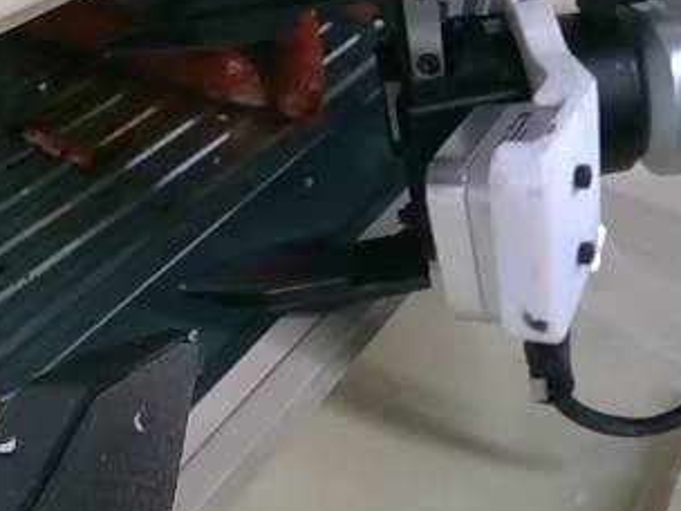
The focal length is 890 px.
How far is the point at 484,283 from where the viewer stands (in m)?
0.197

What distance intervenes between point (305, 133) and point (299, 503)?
0.401 ft

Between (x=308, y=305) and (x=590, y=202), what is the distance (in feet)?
0.339

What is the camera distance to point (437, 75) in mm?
217

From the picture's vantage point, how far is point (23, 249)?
25.4cm

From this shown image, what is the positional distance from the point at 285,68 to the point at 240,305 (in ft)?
0.300

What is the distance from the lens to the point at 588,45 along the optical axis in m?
0.237

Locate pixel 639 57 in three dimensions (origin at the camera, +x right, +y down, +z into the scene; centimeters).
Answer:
(8.1, -5.4, 23.5)

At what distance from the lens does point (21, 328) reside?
0.770 feet

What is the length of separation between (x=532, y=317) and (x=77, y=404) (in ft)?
0.443

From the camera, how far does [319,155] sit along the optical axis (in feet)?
0.993

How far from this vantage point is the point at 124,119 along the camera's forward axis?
0.975 ft

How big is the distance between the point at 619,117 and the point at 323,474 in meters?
0.139

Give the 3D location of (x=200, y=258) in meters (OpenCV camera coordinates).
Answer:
(-0.041, 0.001, 0.267)

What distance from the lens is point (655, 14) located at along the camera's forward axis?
238mm

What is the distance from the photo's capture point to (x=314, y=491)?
0.271 meters

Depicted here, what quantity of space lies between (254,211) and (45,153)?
0.066 metres

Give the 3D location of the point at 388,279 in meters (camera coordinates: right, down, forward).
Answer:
(0.015, 0.007, 0.260)

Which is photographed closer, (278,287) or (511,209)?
(511,209)
